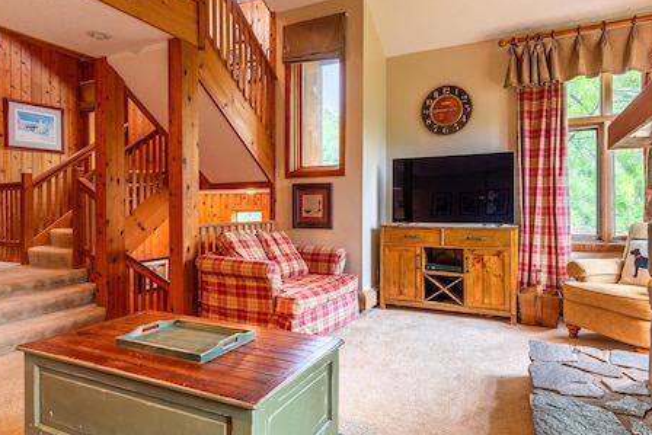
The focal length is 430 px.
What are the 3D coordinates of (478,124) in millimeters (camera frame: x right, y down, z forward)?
(1559, -962, 4474)

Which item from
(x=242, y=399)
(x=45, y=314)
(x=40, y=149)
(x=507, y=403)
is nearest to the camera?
(x=242, y=399)

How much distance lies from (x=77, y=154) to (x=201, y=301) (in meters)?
2.31

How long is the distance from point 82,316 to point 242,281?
4.51 feet

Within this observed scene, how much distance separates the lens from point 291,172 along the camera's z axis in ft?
15.1

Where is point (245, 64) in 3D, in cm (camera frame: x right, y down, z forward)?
(-82, -154, 428)

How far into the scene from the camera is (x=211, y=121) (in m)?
4.15

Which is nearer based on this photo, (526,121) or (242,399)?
(242,399)

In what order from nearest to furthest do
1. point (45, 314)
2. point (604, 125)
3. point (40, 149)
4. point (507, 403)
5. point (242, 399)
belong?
1. point (242, 399)
2. point (507, 403)
3. point (45, 314)
4. point (604, 125)
5. point (40, 149)

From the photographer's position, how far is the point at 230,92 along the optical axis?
13.3 feet

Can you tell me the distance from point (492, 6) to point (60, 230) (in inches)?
200

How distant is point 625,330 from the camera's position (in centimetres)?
317

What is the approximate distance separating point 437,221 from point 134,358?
3.34 m

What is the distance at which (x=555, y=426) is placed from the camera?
1.84 metres

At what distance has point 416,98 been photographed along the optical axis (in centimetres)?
477

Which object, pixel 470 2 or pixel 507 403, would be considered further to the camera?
pixel 470 2

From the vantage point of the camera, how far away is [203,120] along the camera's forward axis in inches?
164

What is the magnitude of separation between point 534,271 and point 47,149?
632 cm

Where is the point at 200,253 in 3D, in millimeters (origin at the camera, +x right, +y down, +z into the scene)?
(-1081, 309, 3645)

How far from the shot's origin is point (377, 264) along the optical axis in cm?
463

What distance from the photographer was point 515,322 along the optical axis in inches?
157

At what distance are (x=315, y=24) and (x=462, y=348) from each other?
3347 millimetres

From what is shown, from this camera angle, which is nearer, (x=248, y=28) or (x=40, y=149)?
(x=248, y=28)
